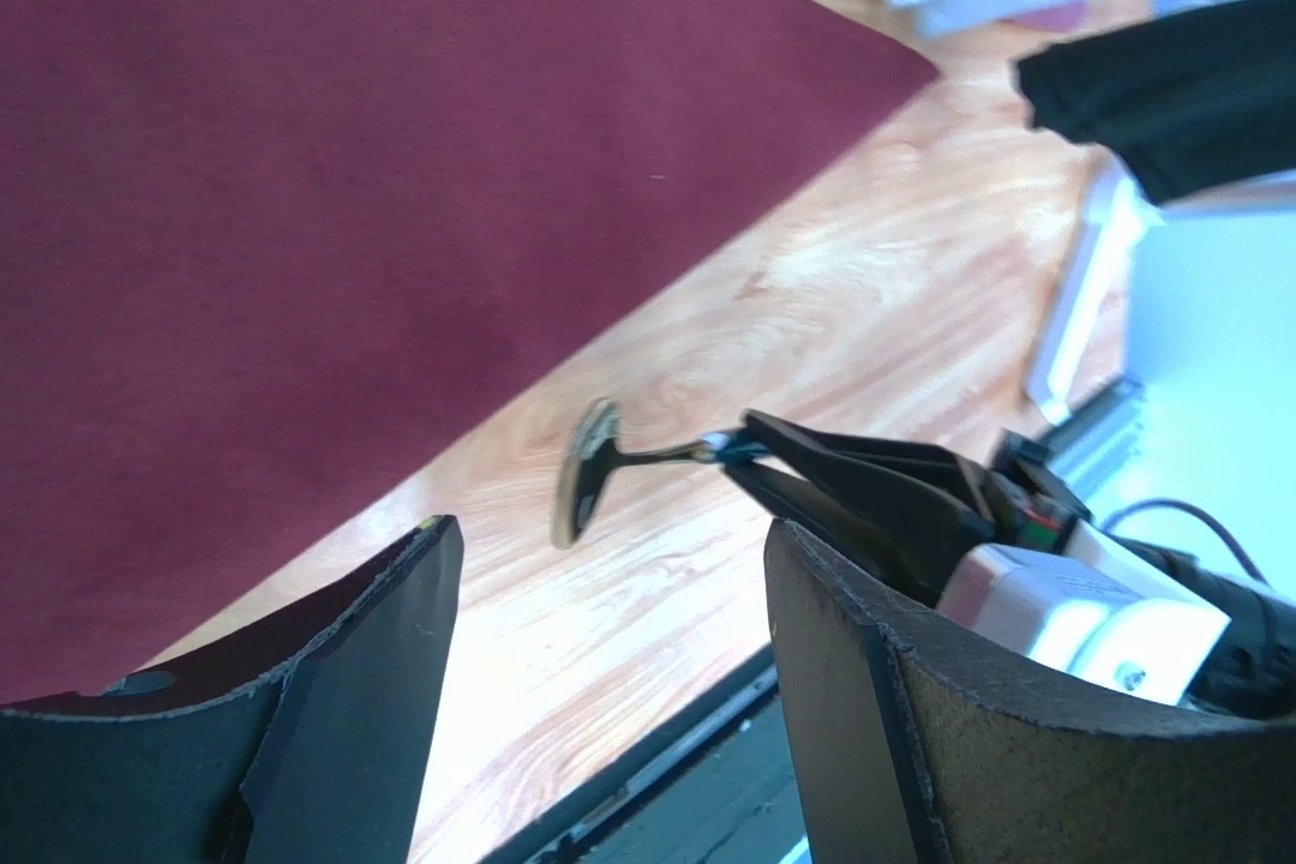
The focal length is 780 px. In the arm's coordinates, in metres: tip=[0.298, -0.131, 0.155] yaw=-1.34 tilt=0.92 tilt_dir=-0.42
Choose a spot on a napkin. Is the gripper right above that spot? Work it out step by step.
Napkin: pixel (198, 271)
Where the gripper would land: (348, 431)
Gap right in the picture ≈ -0.041 m
Gap up in the picture ≈ 0.051 m
Picture right, in the arm's axes = (cos(yaw), sin(yaw)) = (cos(-1.34), sin(-1.34)) = (0.229, -0.973)
Picture up, in the arm's axes = (-sin(yaw), cos(yaw)) = (0.973, 0.229)
Move = gap right · picture right + gap up · picture up = -0.041 · (0.229, -0.973) + 0.051 · (0.973, 0.229) = (0.040, 0.052) m
New position = tip + move = (0.298, -0.131) + (0.040, 0.052) = (0.338, -0.079) m
Distance to move = √(0.040² + 0.052²) = 0.066 m
Lined up (within 0.02 m)? 0.066 ≥ 0.02, so no
